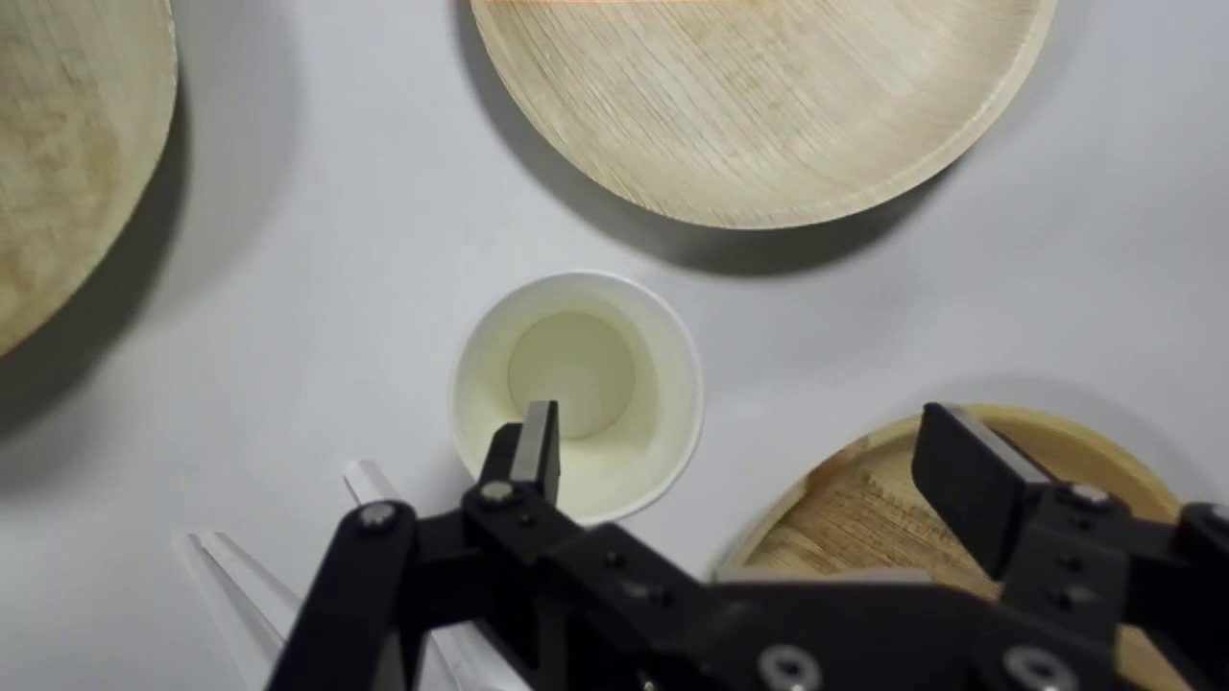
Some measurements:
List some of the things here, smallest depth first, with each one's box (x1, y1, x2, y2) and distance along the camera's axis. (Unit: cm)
1. round wooden plate: [0, 0, 178, 355], 26.2 cm
2. white paper cup: [448, 272, 704, 524], 28.3 cm
3. round wooden plate: [472, 0, 1056, 229], 28.3 cm
4. round wooden plate: [718, 405, 1189, 689], 29.2 cm

